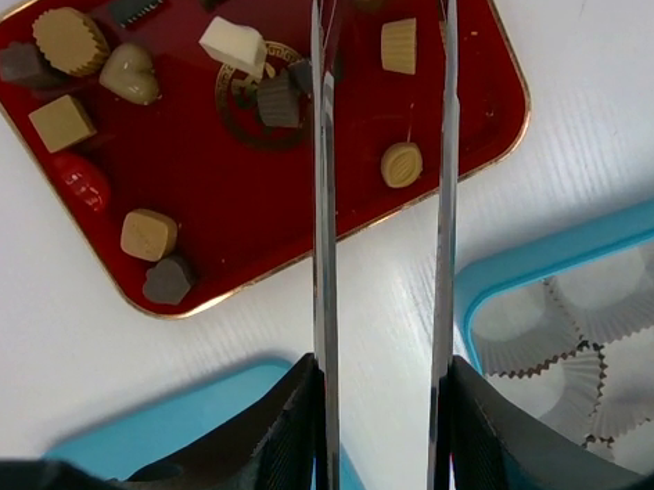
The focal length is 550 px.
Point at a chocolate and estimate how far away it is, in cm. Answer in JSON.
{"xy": [25, 68], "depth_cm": 25.5}
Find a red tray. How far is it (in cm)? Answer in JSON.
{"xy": [191, 158], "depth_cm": 29.1}
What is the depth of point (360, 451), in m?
0.344
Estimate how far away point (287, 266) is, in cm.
28.9
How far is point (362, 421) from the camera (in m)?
0.338
